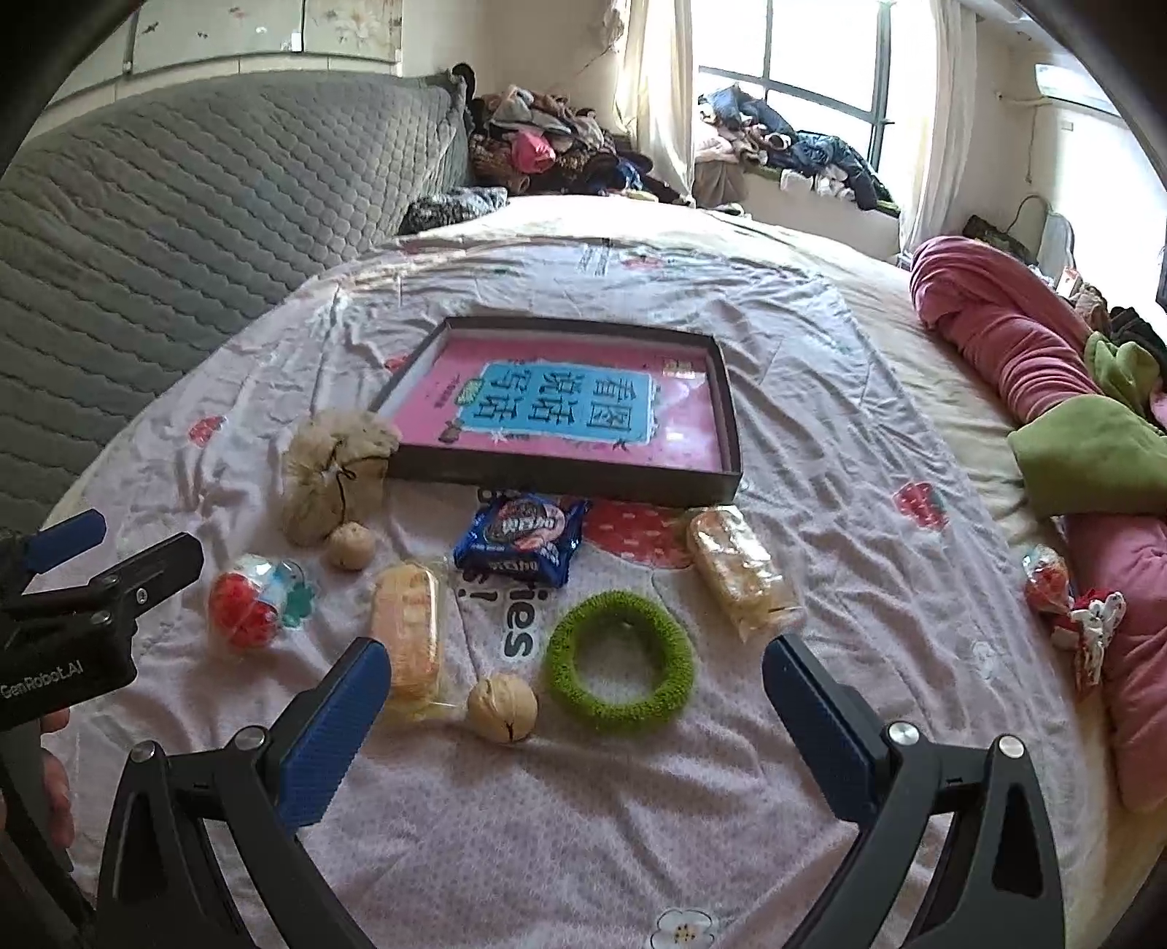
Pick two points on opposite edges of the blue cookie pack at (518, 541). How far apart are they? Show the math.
Physical span ~ 5.7 cm
Edge pixels: (512, 577), (528, 493)
Span in the image = sqrt((528 - 512)**2 + (577 - 493)**2) = 86 px
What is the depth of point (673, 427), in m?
0.38
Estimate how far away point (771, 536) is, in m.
0.29
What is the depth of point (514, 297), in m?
0.56
